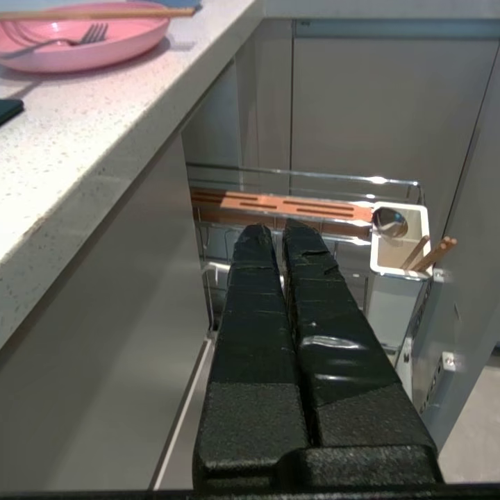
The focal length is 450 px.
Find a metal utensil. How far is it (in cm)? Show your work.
Location: (389, 221)
Edges: (371, 222), (407, 222)
Size in the image = 407 - 371 = 36 px
True size ≈ 4.8 cm
Distance = focal length × true size / size in the image = 450 × 4.8 / 36 = 60.0 cm
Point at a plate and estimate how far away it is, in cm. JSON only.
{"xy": [107, 54], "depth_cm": 40.4}
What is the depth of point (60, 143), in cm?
30.1
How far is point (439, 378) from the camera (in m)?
0.696
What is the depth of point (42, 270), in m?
0.244
